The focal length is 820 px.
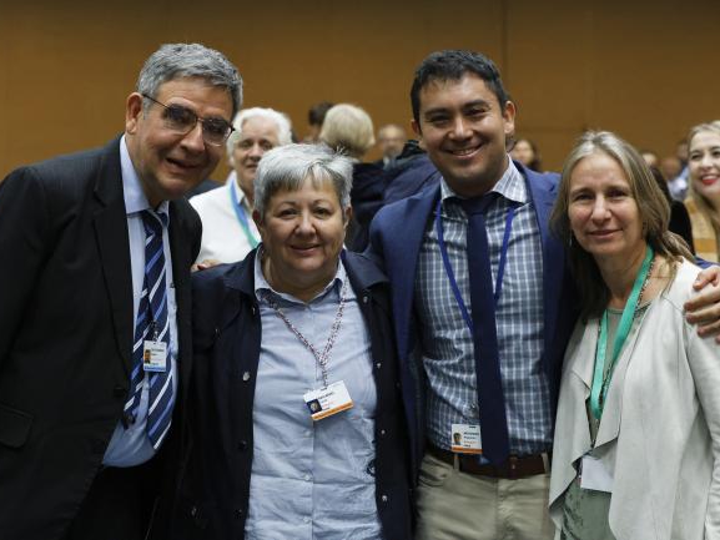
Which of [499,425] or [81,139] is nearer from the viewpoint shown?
[499,425]

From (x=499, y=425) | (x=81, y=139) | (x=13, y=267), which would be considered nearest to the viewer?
(x=13, y=267)

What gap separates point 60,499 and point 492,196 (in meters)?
1.42

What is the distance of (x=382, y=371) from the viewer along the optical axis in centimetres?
226

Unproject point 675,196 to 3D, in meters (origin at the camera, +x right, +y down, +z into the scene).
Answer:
(2.64, -0.62, 6.92)

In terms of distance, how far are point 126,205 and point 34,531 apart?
83 cm

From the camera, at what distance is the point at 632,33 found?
29.0 feet

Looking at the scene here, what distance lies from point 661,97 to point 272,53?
4198 mm

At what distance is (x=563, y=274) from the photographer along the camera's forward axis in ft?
7.55

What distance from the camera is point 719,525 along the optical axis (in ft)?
6.36

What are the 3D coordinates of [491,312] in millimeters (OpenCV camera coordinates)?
(360, 117, 2269)

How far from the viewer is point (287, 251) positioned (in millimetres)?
2177

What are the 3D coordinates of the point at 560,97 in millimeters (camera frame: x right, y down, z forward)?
(2151, -1844, 8841)

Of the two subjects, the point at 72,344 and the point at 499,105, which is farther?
the point at 499,105

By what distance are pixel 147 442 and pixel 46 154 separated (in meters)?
7.29

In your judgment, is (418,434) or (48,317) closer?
(48,317)

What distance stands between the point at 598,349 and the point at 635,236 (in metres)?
0.31

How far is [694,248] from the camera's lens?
402cm

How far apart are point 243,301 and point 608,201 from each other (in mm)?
1012

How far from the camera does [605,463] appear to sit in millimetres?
2090

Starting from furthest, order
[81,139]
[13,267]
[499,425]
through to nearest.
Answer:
[81,139] → [499,425] → [13,267]

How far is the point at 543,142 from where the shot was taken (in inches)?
351

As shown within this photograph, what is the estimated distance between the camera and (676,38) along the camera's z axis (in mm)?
8841
